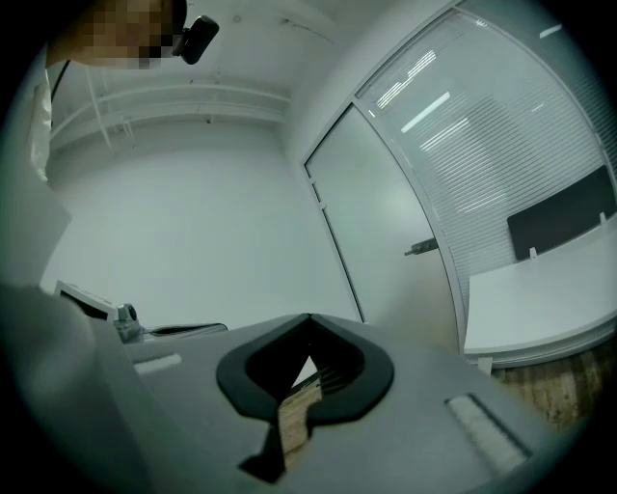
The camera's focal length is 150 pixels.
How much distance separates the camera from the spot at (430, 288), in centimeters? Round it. 76 centimeters
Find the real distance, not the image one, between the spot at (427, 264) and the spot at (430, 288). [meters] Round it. 0.16 meters
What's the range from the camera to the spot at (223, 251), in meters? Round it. 1.13 meters
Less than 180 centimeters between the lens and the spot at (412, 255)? yes
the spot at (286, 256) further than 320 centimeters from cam no
